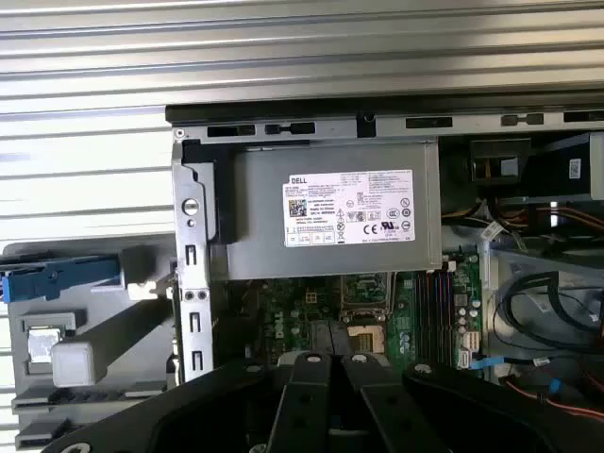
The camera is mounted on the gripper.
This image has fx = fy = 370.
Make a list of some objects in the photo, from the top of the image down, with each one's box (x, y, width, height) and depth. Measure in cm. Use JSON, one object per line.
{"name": "black cable", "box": [442, 217, 48, 11], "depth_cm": 36.3}
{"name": "green motherboard", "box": [254, 253, 228, 118], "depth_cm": 36.8}
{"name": "blue plastic latch", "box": [0, 256, 121, 47], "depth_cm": 24.4}
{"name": "black cable", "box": [500, 273, 104, 82], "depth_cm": 36.5}

